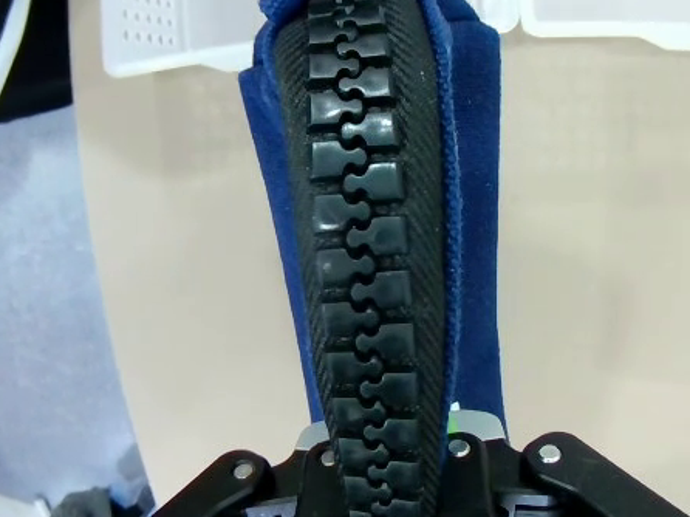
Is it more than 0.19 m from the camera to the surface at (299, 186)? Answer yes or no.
No

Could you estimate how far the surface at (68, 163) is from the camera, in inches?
54.7 in

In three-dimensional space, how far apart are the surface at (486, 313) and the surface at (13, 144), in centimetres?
164.1 cm

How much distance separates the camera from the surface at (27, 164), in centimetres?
141.5 cm

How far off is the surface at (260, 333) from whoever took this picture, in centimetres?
37.9 cm

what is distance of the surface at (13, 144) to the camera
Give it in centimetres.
141.0 cm

